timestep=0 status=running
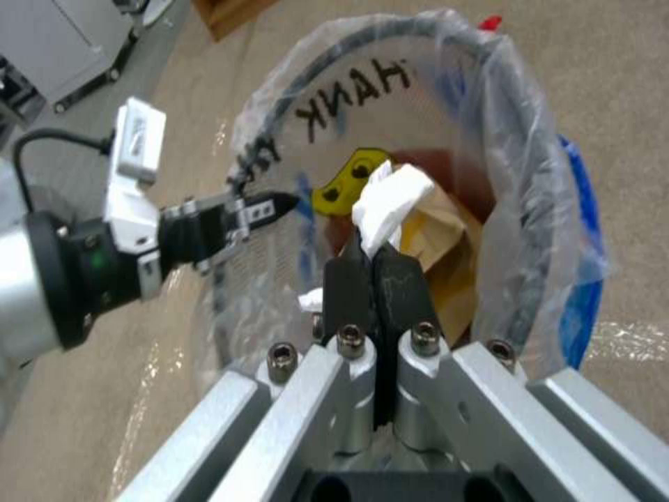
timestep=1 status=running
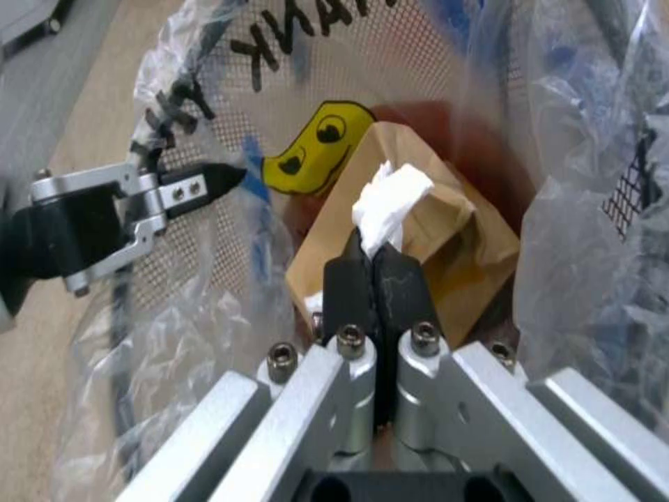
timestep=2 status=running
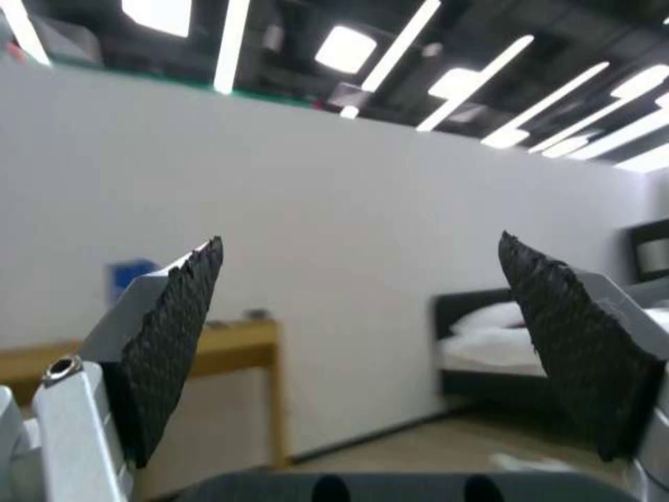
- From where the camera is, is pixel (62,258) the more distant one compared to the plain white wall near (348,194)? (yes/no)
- No.
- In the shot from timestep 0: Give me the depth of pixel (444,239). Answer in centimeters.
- 28.1 centimetres.
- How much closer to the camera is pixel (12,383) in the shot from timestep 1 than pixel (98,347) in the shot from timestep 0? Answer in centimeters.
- 14.7 centimetres.
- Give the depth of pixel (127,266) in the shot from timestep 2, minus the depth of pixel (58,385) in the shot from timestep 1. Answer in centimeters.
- 134.8 centimetres.
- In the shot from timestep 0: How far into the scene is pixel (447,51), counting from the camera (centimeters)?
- 22.0 centimetres.
